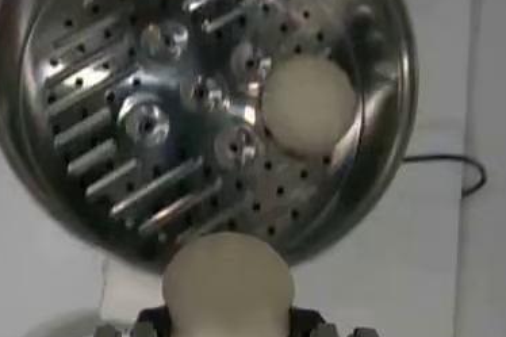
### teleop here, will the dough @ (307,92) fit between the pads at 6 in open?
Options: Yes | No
Yes

